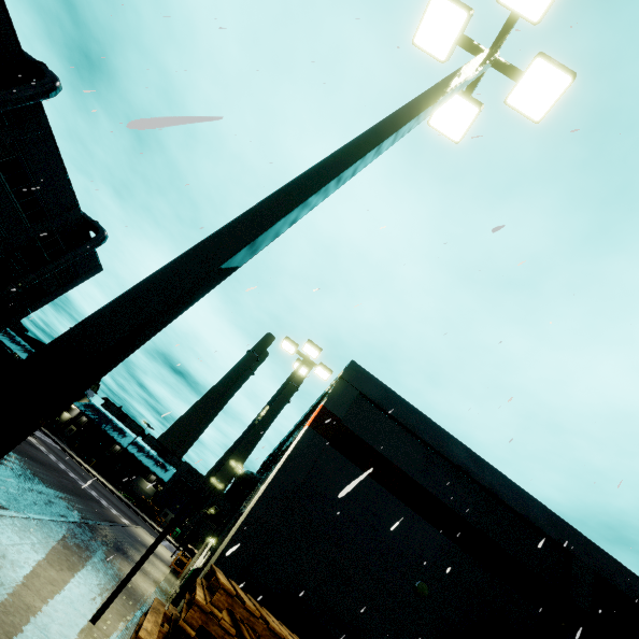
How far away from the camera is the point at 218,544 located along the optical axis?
15822 millimetres

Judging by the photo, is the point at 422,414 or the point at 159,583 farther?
the point at 159,583

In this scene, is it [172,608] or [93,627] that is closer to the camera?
[172,608]

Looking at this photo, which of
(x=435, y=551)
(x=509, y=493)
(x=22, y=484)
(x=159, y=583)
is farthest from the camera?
(x=159, y=583)

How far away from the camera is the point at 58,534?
521 inches

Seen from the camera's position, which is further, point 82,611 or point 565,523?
point 565,523

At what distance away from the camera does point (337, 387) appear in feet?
45.4

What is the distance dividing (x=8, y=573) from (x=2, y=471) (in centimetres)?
1174

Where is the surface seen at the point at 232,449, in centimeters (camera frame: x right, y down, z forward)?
(-295, 443, 1177)

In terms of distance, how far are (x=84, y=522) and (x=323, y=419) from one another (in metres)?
15.1

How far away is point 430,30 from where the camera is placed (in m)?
5.37

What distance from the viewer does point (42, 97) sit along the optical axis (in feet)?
69.5

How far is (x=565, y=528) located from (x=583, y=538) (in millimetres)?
829

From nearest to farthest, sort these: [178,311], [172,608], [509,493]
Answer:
[178,311] < [172,608] < [509,493]

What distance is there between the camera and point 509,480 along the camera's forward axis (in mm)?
13843

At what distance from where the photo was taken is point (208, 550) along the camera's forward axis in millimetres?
18661

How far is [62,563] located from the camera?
10945 mm

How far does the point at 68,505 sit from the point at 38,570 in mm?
14630

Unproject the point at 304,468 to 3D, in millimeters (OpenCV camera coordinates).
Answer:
(-497, 5172, 11929)

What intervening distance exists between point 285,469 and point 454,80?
448 inches

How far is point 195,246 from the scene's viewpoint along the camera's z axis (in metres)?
1.79

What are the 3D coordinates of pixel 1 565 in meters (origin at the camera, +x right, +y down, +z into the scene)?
(-7.31, 5.66, 8.00)

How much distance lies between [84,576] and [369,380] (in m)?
11.8
